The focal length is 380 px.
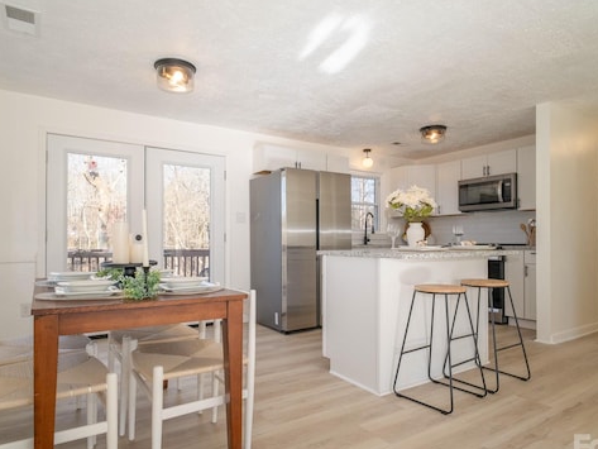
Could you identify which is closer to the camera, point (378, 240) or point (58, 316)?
point (58, 316)

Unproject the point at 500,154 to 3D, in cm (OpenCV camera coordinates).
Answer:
(258, -88, 491)

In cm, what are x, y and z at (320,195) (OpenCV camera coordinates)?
(26, -34, 453)

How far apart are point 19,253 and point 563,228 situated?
207 inches

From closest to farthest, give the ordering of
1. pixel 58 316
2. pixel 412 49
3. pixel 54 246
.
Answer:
pixel 58 316 < pixel 412 49 < pixel 54 246

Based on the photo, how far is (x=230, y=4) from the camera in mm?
2201

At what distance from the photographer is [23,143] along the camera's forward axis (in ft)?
11.7

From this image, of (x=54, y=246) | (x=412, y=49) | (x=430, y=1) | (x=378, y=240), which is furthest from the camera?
(x=378, y=240)

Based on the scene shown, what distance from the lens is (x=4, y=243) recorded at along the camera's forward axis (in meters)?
3.46

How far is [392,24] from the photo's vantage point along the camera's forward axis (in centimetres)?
237

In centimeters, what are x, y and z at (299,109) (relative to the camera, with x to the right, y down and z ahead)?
(0, -116, 391)

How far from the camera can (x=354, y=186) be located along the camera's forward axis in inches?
227

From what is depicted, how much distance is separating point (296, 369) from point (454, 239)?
152 inches

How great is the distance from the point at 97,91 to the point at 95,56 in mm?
743

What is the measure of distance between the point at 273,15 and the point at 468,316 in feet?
8.30

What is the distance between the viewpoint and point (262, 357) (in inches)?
130

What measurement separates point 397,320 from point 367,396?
1.77 feet

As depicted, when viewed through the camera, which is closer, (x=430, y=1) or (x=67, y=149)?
(x=430, y=1)

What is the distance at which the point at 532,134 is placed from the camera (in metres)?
4.86

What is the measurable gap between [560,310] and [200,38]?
13.4 feet

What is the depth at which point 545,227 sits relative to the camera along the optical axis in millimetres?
3710

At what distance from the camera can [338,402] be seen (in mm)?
2365
